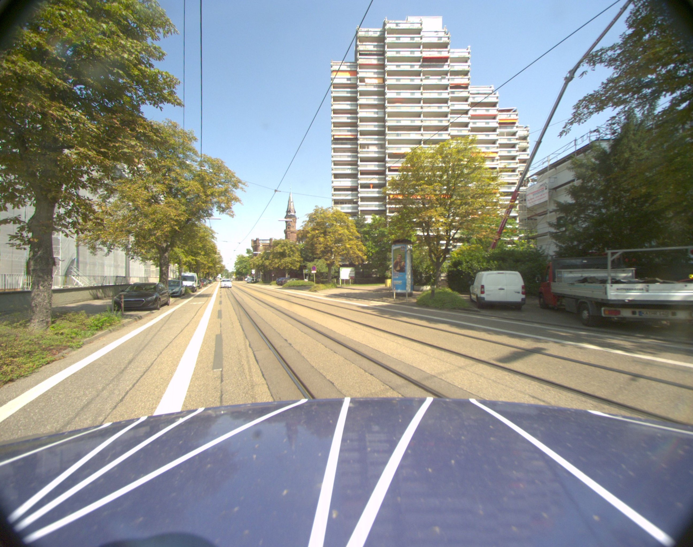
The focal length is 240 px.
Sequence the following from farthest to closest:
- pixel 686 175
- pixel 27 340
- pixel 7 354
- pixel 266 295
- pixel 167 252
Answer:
pixel 266 295 → pixel 167 252 → pixel 686 175 → pixel 27 340 → pixel 7 354

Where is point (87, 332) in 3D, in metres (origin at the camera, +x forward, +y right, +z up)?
(6.95, -7.43, -1.60)

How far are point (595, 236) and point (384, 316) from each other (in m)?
10.8

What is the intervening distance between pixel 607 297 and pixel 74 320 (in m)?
14.4

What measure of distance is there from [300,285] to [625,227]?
36337 millimetres

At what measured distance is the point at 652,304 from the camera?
19.4ft

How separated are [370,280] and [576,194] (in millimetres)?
31362

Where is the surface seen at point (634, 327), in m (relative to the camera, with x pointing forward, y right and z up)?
(7.26, 8.55, -1.51)

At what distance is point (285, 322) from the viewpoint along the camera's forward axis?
8969mm

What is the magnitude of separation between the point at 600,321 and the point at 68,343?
14.4 m

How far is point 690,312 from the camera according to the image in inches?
234

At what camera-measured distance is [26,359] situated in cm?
467

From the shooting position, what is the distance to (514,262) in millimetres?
15866

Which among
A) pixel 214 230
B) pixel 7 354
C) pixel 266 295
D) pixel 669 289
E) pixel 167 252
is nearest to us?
pixel 7 354

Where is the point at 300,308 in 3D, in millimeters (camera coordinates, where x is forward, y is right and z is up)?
(12803, -2492, -1703)

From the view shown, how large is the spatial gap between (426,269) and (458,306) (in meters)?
11.9

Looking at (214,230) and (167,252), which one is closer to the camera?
(167,252)

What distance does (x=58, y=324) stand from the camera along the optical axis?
6.93 metres

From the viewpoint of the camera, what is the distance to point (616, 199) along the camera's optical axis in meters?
12.0

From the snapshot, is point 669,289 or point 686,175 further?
point 686,175

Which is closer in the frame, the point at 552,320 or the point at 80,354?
the point at 80,354

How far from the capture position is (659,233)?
955cm

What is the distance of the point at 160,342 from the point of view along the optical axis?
653 cm
